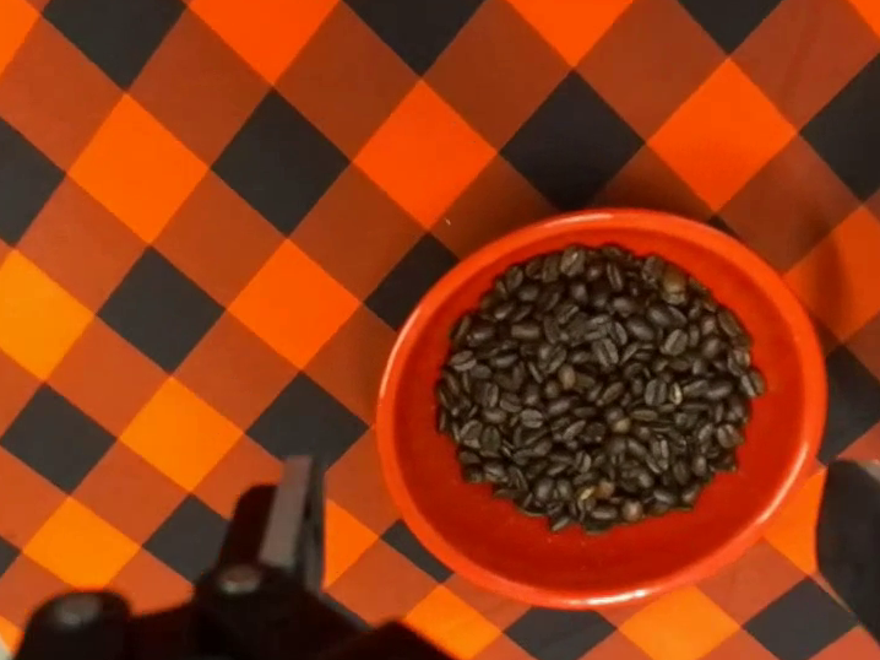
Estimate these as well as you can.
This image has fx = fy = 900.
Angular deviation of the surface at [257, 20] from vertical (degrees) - 90°
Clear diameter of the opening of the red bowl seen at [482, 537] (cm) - 14.8 cm
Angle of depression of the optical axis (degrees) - 69°
